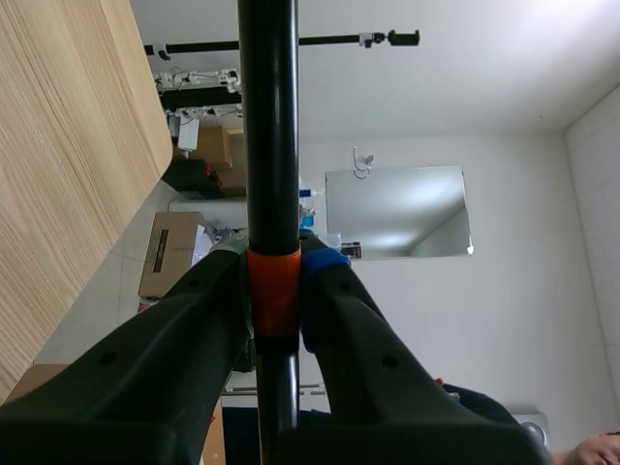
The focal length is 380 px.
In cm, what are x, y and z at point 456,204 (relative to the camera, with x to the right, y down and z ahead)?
(94.0, -17.1, 253.0)

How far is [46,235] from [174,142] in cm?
176.3

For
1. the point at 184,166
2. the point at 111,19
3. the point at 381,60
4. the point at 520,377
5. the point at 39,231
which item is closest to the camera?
the point at 39,231

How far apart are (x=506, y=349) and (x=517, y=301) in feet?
1.001

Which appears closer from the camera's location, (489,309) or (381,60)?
(381,60)

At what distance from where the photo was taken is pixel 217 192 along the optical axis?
93.11 inches

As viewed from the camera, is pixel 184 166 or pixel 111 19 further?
pixel 184 166

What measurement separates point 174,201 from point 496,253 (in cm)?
202.6

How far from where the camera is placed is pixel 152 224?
6.441 feet

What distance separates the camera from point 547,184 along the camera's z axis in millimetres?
2479

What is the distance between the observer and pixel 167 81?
5.302 feet

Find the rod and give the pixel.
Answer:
(267, 126)

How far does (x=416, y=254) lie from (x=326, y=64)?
1313mm

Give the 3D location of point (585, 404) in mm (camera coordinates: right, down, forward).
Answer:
(1619, 1046, 2244)

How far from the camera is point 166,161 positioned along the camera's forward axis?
57.1cm

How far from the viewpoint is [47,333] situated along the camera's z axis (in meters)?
0.325

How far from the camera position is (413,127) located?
2.473 meters

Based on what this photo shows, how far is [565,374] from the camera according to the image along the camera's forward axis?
7.476 feet
